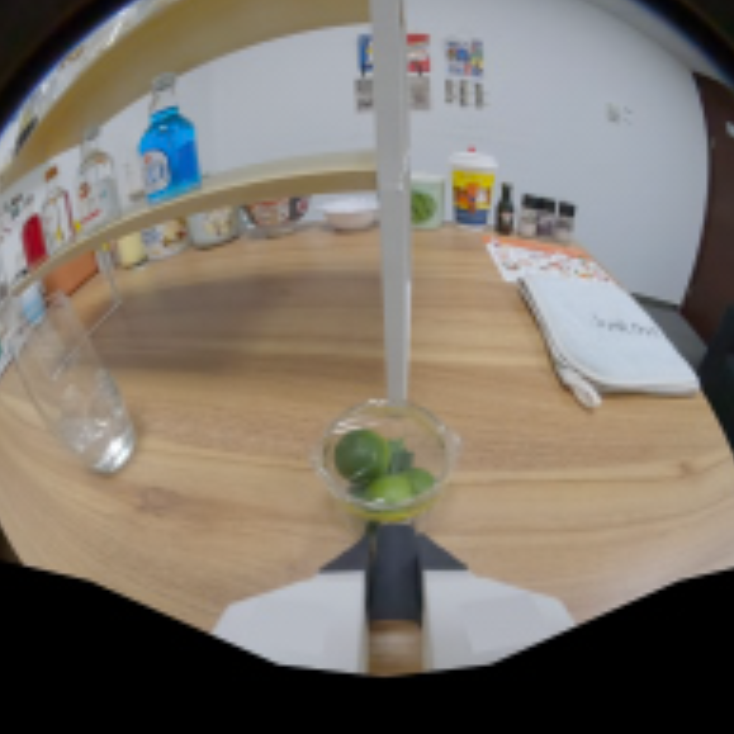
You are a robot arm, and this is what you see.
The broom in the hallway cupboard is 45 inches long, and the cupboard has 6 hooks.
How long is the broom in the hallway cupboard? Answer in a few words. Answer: 45 inches
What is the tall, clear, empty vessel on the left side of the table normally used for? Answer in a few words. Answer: Holding drinks
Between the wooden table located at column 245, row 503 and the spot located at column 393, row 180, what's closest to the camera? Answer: the spot located at column 393, row 180
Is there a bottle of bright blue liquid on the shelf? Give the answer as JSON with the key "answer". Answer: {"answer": "yes"}
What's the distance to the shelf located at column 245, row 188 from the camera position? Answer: 138 millimeters
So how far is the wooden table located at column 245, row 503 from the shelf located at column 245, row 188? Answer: 176 millimeters
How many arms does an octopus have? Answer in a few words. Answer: Eight arms
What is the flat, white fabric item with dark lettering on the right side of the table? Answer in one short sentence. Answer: It is a white cloth bag.
